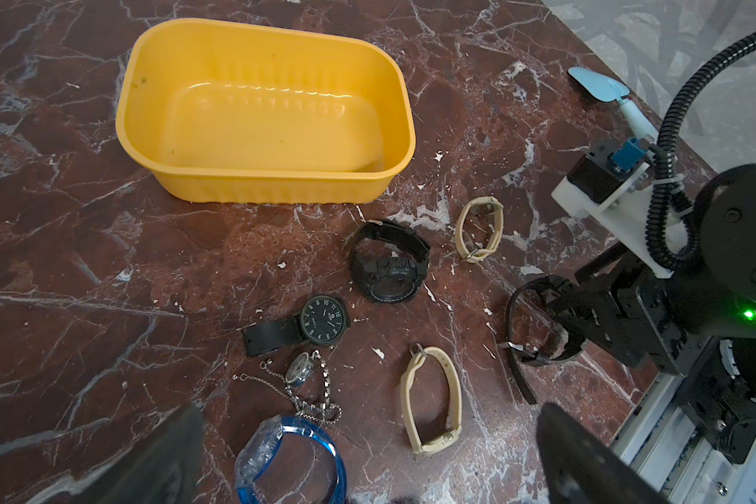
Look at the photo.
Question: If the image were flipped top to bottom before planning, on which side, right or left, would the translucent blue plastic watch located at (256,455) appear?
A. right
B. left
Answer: B.

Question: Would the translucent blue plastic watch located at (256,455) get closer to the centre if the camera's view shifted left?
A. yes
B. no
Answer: A.

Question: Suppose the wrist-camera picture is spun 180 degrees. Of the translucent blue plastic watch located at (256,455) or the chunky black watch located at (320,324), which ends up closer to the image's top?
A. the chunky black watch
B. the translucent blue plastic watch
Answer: B.

